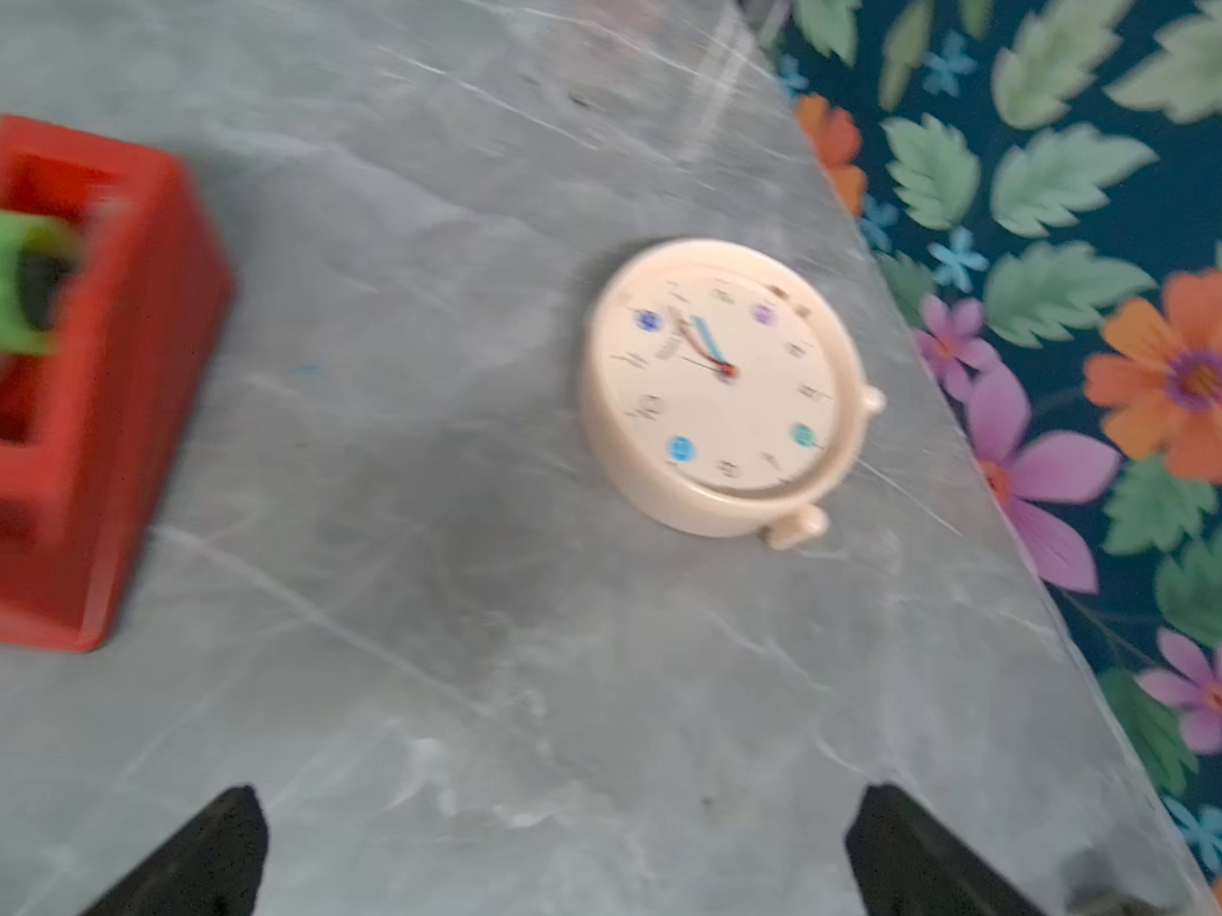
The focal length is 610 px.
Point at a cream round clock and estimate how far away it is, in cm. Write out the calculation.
Position in the image: (726, 395)
Opposite edges: (589, 331), (855, 455)
Size in pixels = sqrt((855 - 589)**2 + (455 - 331)**2) = 293 px
Actual size ~ 12.1 cm
Depth = focal length * actual size / size in pixels = 610 * 12.1 / 293 = 25.2 cm
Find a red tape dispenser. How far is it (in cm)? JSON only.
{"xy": [69, 294], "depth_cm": 18.1}
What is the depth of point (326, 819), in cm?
20.6
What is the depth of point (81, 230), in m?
0.208
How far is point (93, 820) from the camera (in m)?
0.193
